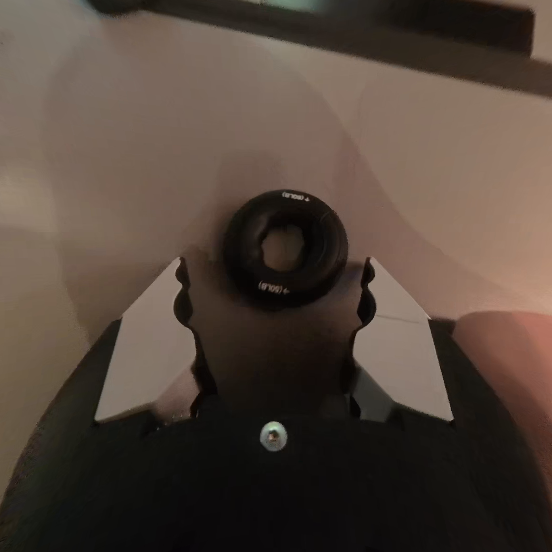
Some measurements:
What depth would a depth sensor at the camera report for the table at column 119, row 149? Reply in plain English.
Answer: Its depth is about 18.2 centimetres.
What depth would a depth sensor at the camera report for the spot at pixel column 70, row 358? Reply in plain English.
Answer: Its depth is about 13.9 centimetres.
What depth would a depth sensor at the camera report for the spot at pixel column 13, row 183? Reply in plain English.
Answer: Its depth is about 17.4 centimetres.
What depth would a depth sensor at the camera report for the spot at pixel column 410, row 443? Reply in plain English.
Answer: Its depth is about 5.0 centimetres.
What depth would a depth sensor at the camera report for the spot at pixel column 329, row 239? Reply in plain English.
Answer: Its depth is about 13.6 centimetres.
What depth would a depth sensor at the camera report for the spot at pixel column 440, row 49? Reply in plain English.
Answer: Its depth is about 20.8 centimetres.
